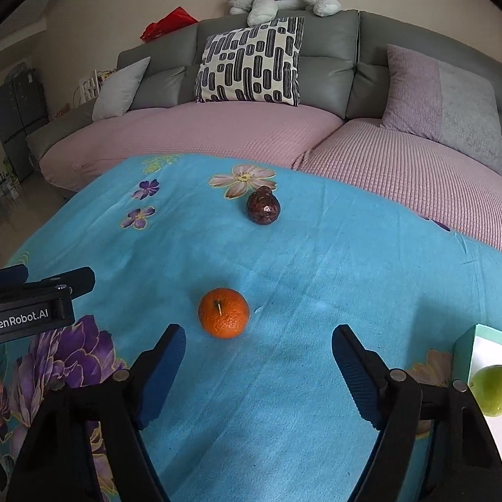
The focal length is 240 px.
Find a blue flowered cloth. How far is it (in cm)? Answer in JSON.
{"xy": [297, 278], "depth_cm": 19.3}
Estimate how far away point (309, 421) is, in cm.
12.0
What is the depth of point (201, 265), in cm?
20.7
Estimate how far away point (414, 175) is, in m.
0.309
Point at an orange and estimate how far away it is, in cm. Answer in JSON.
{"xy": [223, 313], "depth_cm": 15.2}
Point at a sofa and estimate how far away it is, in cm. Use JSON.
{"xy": [219, 128], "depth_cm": 46.9}
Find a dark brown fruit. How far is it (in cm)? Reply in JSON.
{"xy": [263, 206], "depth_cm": 22.1}
